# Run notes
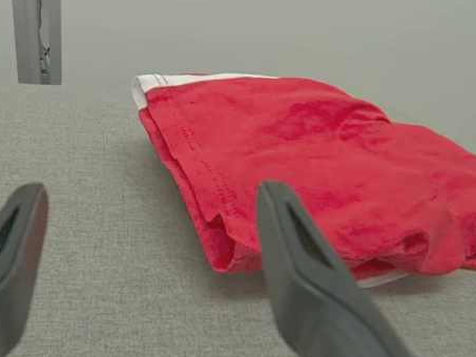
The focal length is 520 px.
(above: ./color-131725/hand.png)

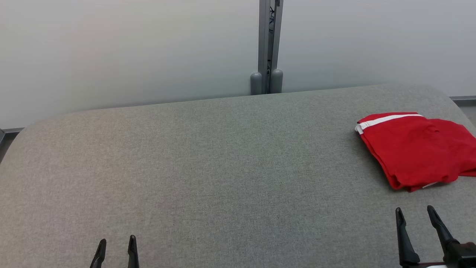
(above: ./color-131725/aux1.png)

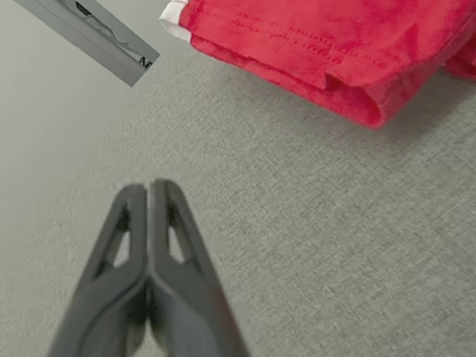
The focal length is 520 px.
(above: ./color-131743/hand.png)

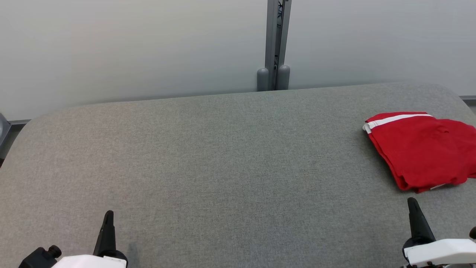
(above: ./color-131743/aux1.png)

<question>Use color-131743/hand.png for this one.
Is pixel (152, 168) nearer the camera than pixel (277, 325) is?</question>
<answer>No.</answer>
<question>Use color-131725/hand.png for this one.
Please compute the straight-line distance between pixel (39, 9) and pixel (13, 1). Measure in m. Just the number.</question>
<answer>0.04</answer>
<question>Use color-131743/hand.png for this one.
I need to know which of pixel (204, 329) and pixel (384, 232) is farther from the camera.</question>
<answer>pixel (384, 232)</answer>
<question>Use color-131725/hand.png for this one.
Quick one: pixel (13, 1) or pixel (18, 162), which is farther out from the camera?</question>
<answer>pixel (13, 1)</answer>
